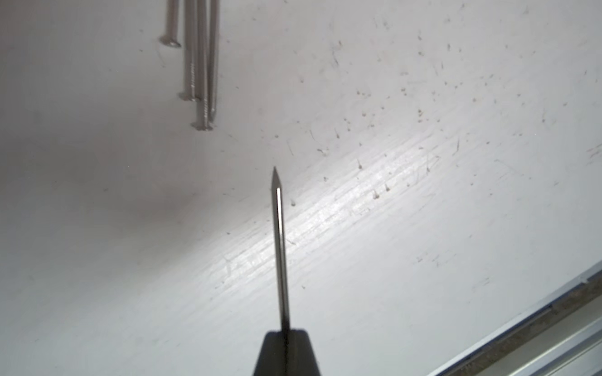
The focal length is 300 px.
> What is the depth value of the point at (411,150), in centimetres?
15.5 cm
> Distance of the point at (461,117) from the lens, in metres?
0.155 m
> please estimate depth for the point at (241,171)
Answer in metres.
0.143 m
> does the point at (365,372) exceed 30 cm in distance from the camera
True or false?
false
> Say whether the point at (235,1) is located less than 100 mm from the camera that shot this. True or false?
false
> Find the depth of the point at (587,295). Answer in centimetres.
20.6 cm
